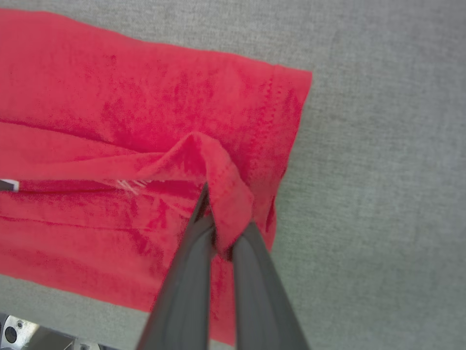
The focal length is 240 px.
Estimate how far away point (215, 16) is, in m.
0.12
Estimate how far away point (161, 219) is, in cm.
11.9
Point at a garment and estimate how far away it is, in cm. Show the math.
Location: (54, 97)
Edge pixels: (54, 287), (111, 31)
Apparent size = √((111 - 54)² + (287 - 31)²) = 262 px
Real size ≈ 14.0 cm
Depth = focal length · real size / apparent size = 240 · 14.0 / 262 = 12.8 cm
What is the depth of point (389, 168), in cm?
11.5
